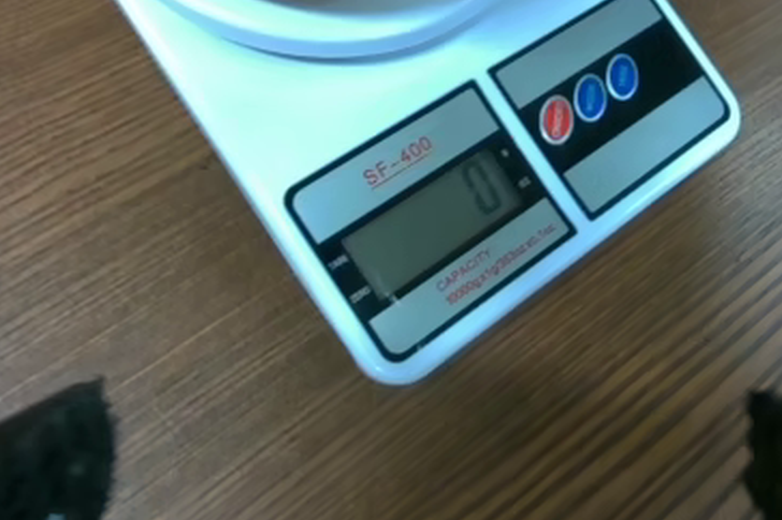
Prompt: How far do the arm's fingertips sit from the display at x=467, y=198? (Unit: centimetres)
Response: 11.1 cm.

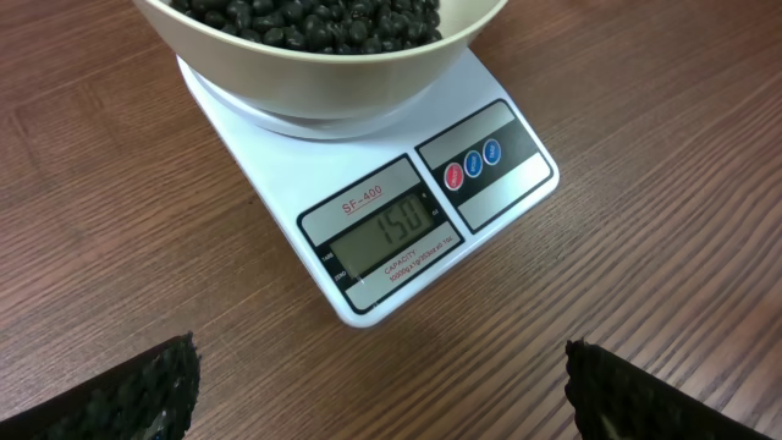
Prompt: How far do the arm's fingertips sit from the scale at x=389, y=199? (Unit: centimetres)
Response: 11.5 cm.

